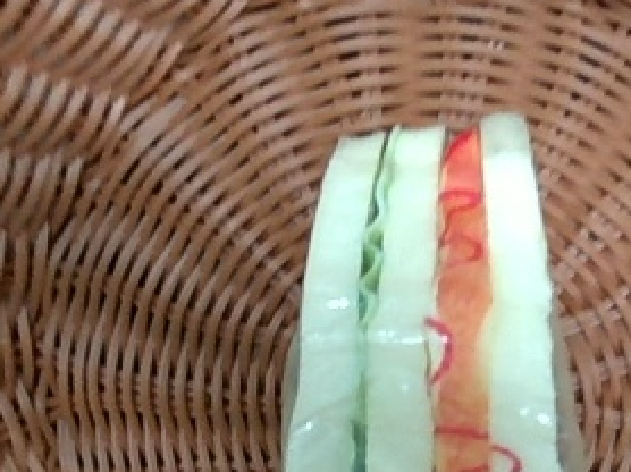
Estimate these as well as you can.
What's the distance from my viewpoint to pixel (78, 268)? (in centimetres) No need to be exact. 25 centimetres
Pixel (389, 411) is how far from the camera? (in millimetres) 156 millimetres
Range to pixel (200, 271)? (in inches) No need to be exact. 10 inches
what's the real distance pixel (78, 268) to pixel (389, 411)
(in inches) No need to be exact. 5 inches
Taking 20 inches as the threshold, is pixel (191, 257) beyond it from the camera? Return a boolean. False
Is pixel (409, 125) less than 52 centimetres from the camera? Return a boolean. True
